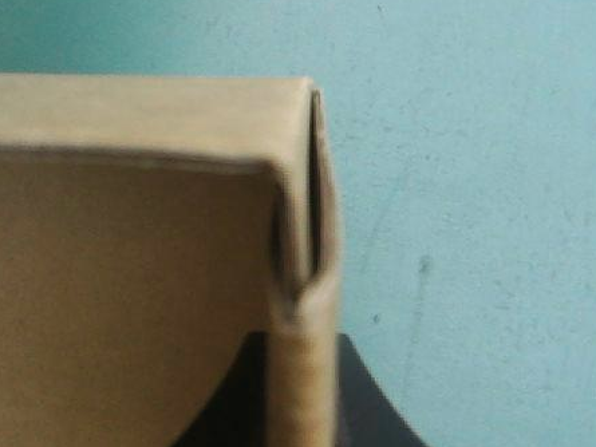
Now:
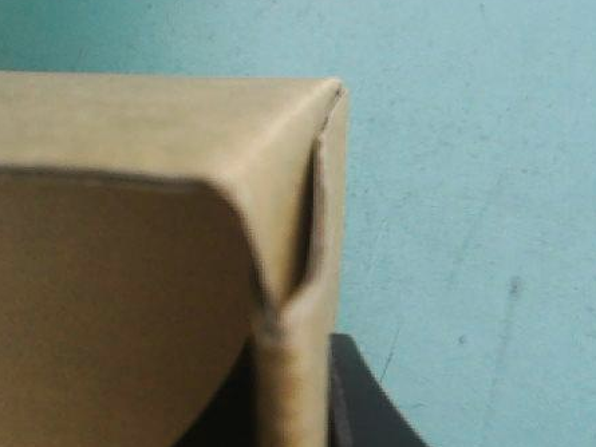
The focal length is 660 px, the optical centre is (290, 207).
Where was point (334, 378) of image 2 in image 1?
on the gripper
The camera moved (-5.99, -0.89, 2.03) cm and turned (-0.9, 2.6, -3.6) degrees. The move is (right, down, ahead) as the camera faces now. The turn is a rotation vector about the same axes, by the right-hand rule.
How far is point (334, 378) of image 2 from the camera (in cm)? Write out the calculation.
In image 1: it moves with the camera, so can't triangulate
Estimated depth ~ 10.1 cm
